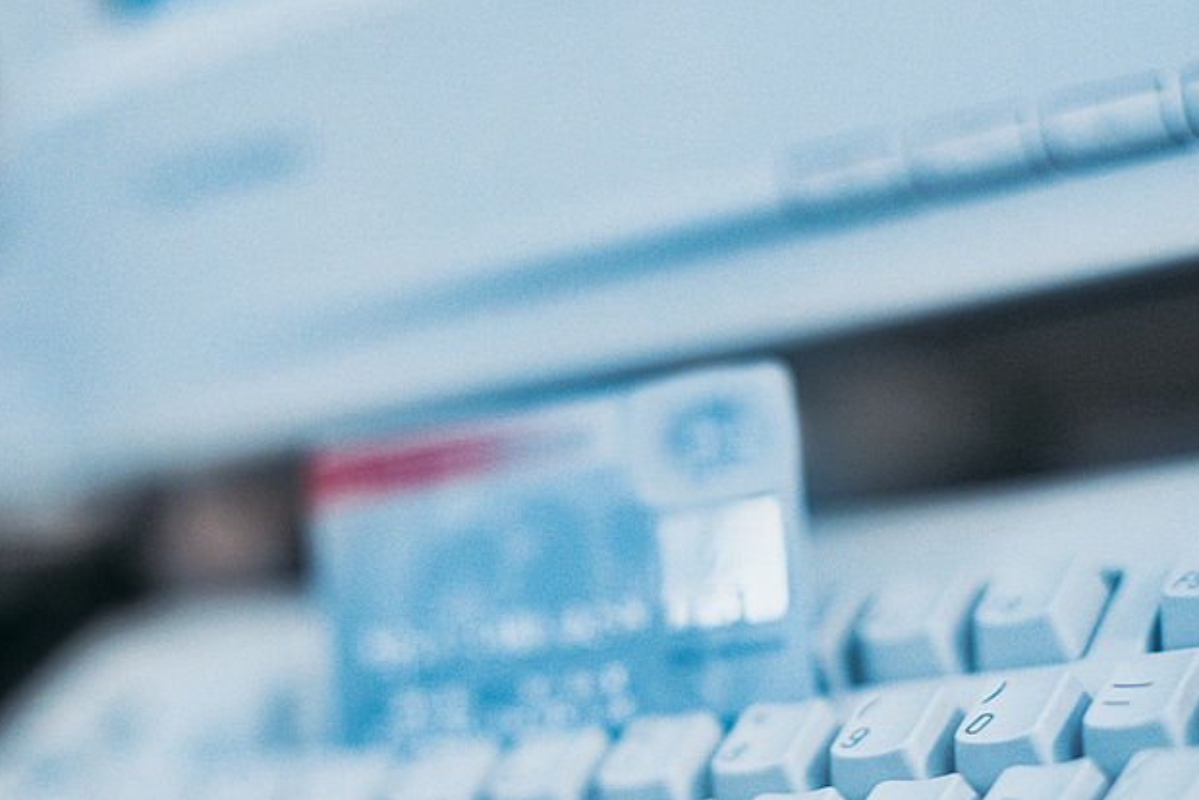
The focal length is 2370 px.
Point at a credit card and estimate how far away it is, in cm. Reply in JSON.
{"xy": [568, 561], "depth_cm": 38.7}
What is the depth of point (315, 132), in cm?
46.7
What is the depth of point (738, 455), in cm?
37.1
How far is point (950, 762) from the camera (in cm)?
32.9
